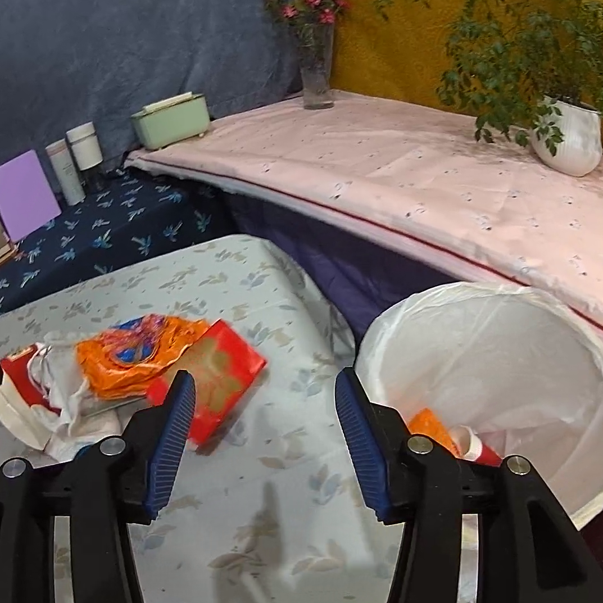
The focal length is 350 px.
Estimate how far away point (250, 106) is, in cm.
107.0
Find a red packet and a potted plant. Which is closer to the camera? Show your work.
Red packet: at (223, 365), depth ≈ 25.6 cm
Potted plant: at (311, 15), depth ≈ 75.9 cm
Compare the depths: 25.6 < 75.9
Closer to the camera: red packet
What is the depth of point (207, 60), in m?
0.89
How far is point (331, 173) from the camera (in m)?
0.47
